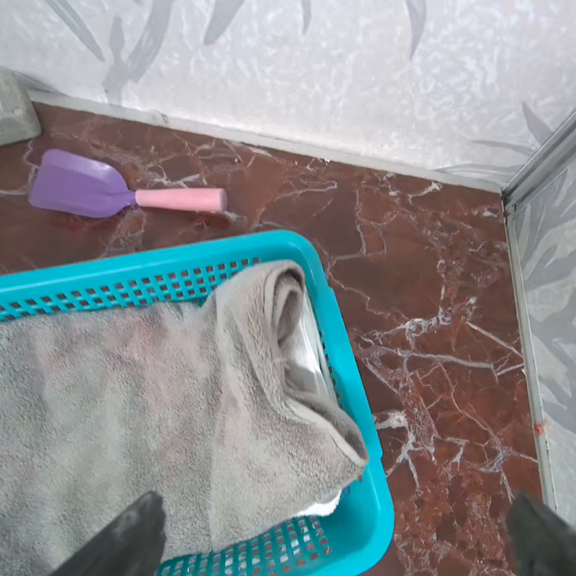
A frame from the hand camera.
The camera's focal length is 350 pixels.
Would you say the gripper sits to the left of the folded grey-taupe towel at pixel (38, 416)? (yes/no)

no

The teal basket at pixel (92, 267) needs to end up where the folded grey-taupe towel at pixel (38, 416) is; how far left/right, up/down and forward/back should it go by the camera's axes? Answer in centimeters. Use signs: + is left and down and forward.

(3.8, 11.0, -0.6)

